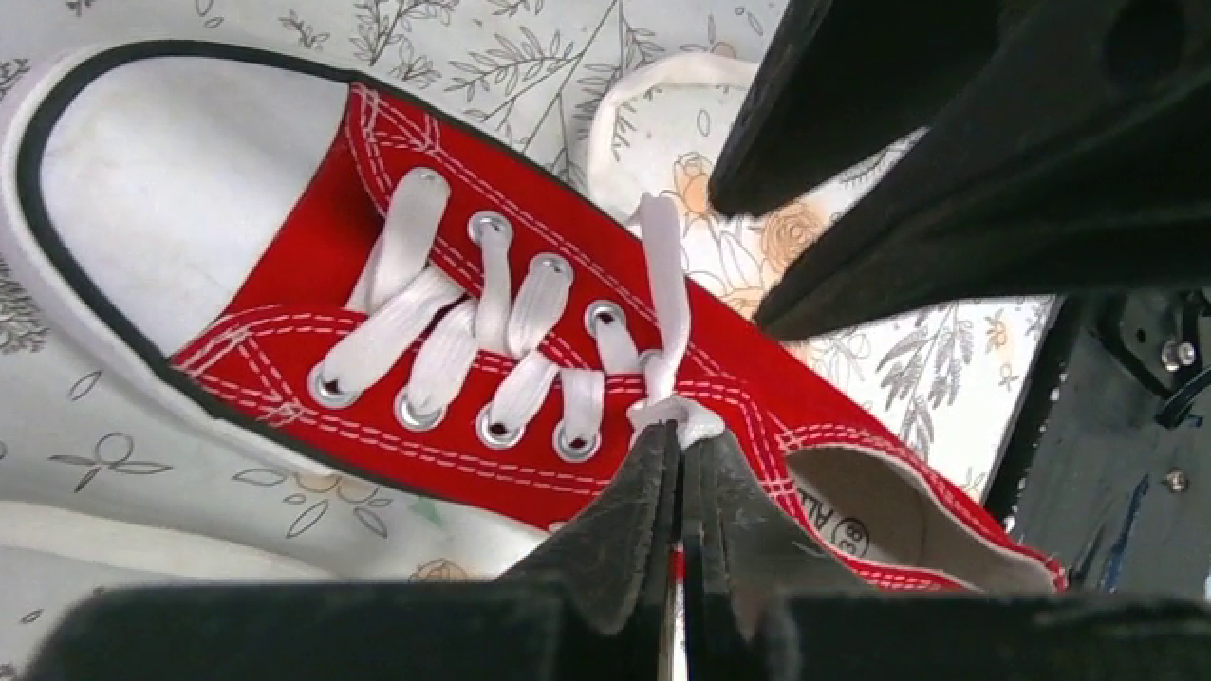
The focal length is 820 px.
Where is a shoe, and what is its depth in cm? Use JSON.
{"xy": [306, 257], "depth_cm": 16.0}
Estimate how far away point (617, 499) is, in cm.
10.3
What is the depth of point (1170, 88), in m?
0.07
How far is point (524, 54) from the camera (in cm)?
23.3
